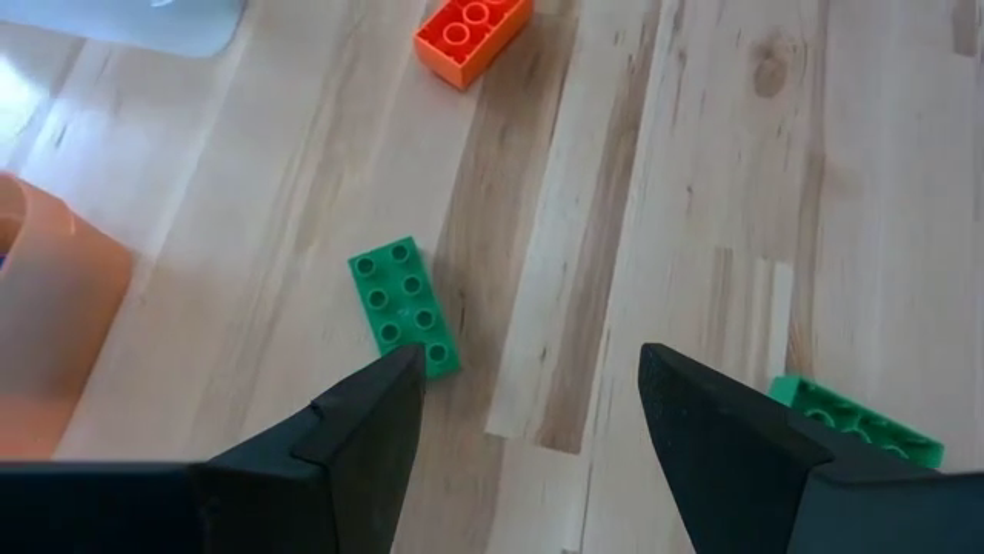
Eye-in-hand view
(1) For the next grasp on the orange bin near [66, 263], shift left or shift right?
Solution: Left
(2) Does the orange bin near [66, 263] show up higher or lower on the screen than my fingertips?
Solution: Higher
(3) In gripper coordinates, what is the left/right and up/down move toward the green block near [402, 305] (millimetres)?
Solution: 52 millimeters to the left / 29 millimeters down
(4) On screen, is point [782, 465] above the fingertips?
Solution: No
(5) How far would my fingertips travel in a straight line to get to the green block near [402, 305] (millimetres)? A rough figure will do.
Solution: Around 121 millimeters
